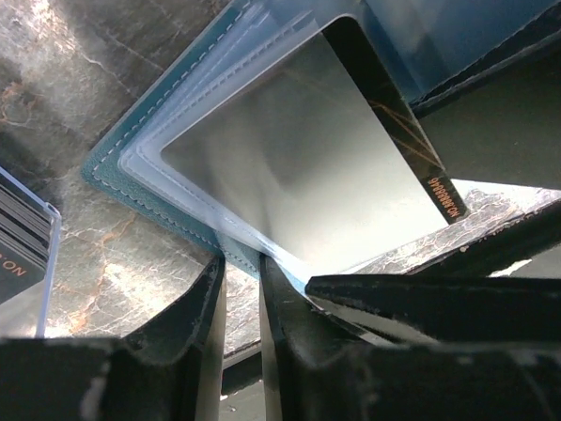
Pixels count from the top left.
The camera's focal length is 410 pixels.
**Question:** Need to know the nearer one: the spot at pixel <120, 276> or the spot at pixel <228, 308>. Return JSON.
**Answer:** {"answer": "spot at pixel <120, 276>"}

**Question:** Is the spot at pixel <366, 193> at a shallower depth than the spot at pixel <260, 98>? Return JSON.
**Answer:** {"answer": false}

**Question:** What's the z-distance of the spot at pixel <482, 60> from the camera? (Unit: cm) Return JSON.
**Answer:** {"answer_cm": 9.2}

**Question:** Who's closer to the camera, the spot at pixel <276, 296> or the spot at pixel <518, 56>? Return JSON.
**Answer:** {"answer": "spot at pixel <518, 56>"}

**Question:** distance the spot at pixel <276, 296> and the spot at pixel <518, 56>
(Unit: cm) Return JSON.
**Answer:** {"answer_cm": 7.1}

